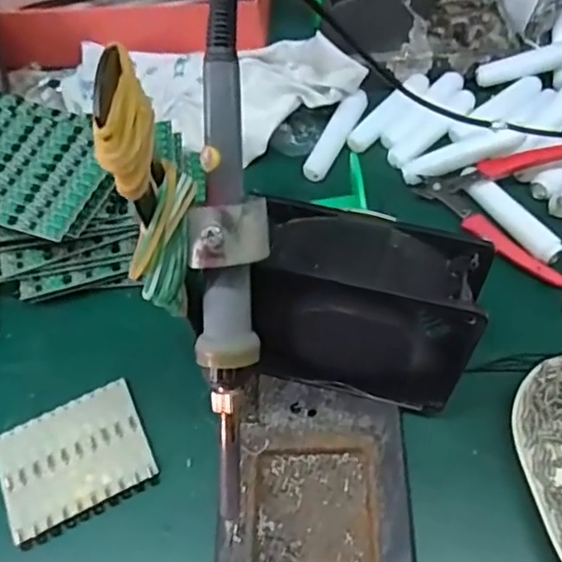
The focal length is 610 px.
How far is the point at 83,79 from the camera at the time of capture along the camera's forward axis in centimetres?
51.4

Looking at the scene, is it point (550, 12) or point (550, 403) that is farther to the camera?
point (550, 12)

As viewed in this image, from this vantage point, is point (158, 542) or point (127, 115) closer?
point (127, 115)

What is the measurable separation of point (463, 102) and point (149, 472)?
1.146ft

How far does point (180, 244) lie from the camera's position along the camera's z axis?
204mm

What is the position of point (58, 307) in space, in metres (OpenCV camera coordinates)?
(-0.146, 0.017, 0.410)

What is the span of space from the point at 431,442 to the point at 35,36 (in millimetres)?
433

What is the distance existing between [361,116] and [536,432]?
267 mm

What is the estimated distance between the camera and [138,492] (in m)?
0.346

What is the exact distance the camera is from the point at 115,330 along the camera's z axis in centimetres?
39.4

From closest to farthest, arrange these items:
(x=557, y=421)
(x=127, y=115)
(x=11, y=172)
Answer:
1. (x=127, y=115)
2. (x=557, y=421)
3. (x=11, y=172)

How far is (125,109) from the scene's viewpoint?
16.9 cm

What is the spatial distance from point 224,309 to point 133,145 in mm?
75

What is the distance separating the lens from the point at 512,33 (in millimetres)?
492

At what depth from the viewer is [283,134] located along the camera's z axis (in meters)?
0.445

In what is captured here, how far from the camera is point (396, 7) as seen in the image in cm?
45.6

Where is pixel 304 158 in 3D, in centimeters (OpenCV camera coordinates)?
(1.8, -9.2, 45.0)

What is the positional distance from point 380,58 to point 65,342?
0.319m

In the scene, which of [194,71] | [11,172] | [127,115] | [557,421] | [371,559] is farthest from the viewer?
[194,71]

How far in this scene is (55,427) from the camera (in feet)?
1.199

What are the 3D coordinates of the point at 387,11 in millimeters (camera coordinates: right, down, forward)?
(82, -208, 458)

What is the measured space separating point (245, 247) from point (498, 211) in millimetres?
263

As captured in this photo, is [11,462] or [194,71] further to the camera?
[194,71]
